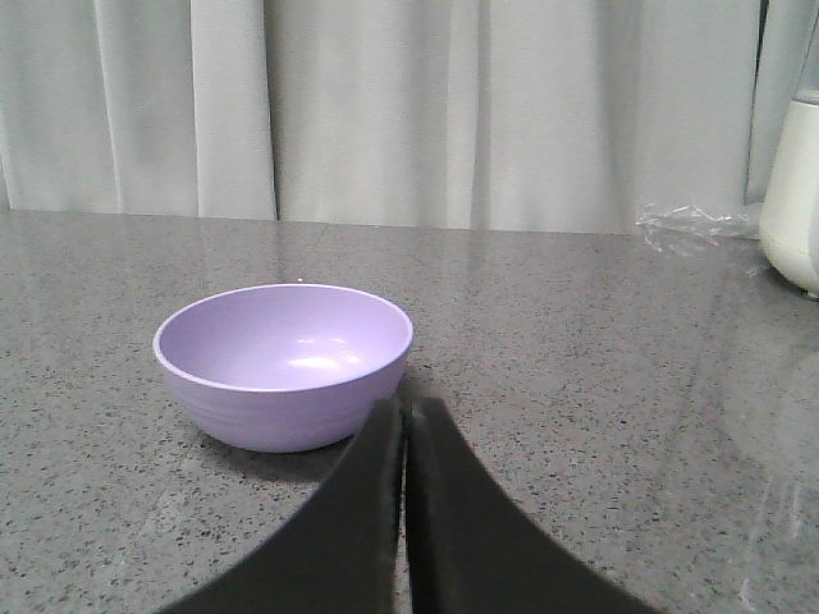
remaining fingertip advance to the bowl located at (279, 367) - 23.7cm
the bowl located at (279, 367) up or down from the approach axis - down
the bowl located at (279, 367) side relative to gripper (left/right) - left
